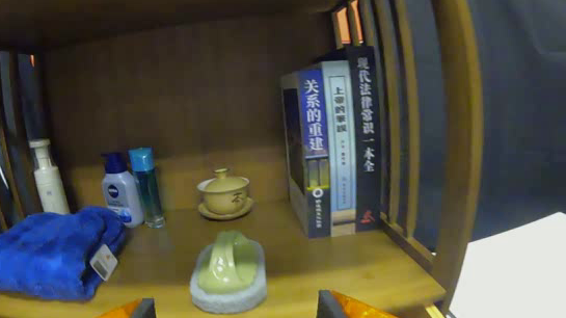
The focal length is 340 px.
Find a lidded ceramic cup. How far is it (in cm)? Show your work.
Location: (226, 192)
Edge pixels: (198, 194), (250, 194)
Apparent span = 250 - 198 = 52 px
Real span ≈ 8.5 cm
Distance from the camera = focal length · real span / apparent span = 340 · 8.5 / 52 = 55.6 cm
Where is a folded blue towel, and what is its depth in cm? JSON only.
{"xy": [49, 257], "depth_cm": 34.2}
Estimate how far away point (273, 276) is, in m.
0.37
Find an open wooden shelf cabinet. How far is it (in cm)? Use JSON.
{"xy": [307, 273], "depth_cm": 36.3}
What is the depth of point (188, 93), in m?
0.61
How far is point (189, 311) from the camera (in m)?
0.32
